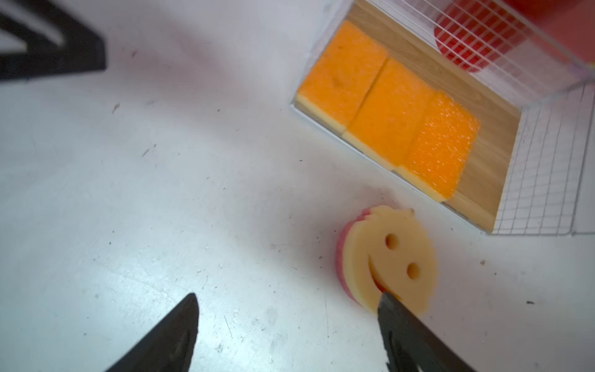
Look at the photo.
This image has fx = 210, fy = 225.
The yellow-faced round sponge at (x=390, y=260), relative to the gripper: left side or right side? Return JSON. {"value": "right"}
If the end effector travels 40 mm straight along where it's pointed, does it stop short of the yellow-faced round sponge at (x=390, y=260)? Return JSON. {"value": true}
